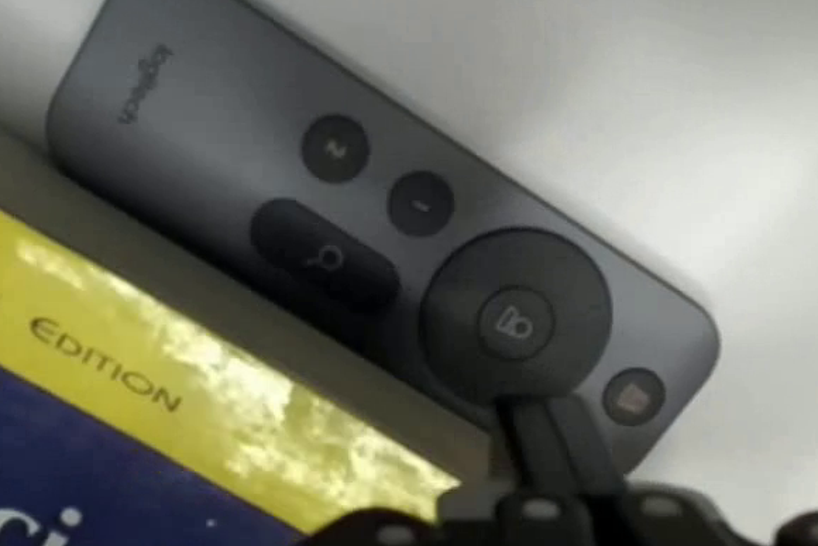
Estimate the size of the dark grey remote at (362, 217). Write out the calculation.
Physical size ~ 14.0 cm
Opposite edges: (85, 41), (673, 416)
Size in pixels = sqrt((673 - 85)**2 + (416 - 41)**2) = 697 px
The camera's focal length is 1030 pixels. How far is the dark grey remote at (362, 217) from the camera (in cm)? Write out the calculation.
Depth = focal length * physical size / size in pixels = 1030 * 14.0 / 697 = 20.7 cm
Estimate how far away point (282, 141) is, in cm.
19.8
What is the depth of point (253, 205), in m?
0.202
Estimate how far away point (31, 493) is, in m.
0.181
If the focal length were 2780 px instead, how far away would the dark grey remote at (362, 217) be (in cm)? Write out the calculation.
Depth = focal length * physical size / size in pixels = 2780 * 14.0 / 697 = 55.8 cm
